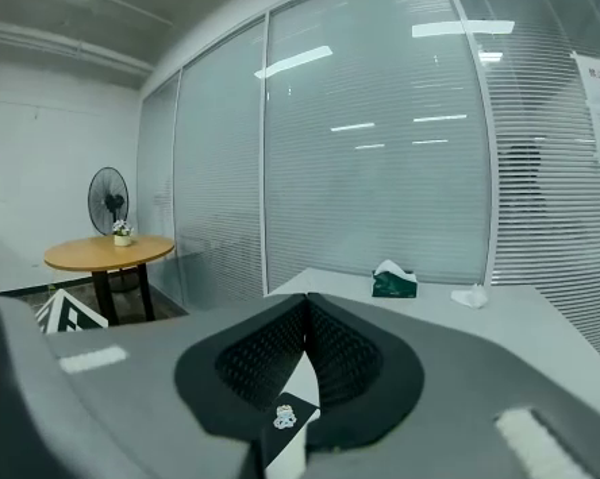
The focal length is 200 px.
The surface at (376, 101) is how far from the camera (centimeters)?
approx. 69.5 cm

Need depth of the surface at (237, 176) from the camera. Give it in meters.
approx. 1.165 m

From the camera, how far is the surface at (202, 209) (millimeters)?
approx. 1414 mm

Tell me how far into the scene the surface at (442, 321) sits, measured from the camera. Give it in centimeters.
approx. 50.9 cm

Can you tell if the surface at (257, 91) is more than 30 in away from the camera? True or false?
true

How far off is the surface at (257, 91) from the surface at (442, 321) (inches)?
approx. 53.6 in

